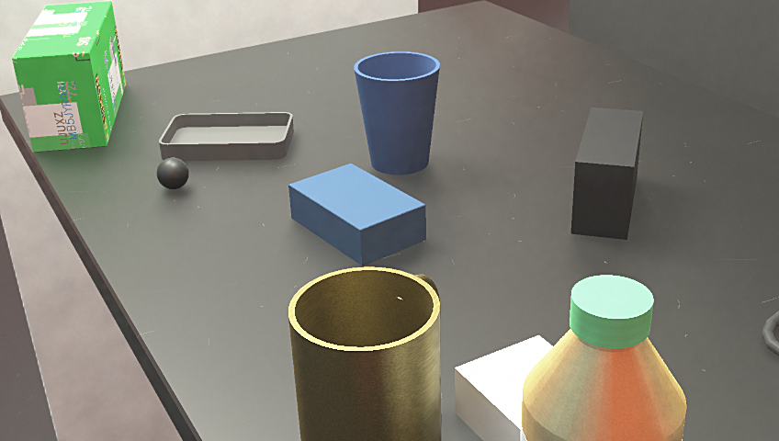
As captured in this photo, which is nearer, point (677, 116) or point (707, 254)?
point (707, 254)

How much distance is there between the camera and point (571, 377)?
366 mm

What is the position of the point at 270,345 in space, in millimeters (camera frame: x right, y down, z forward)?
(-74, 78, 604)

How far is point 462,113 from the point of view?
3.039 ft

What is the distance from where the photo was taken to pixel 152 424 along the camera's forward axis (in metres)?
1.510

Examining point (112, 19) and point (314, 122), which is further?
point (112, 19)

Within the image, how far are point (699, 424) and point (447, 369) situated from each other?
14.4 cm

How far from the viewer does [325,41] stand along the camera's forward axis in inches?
44.59

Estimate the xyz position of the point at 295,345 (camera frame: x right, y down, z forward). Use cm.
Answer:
(-4.4, 5.9, 45.9)

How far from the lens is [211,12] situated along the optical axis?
1.289m

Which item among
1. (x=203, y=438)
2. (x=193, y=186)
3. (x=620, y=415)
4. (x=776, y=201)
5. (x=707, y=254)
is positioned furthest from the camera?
(x=193, y=186)

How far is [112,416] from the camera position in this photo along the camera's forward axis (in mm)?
1468

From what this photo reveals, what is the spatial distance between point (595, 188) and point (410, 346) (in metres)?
0.296

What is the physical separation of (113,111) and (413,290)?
1.784ft

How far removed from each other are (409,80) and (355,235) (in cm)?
15.3

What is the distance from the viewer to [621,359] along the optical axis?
0.360 m

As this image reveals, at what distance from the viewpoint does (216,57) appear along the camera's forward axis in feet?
3.597
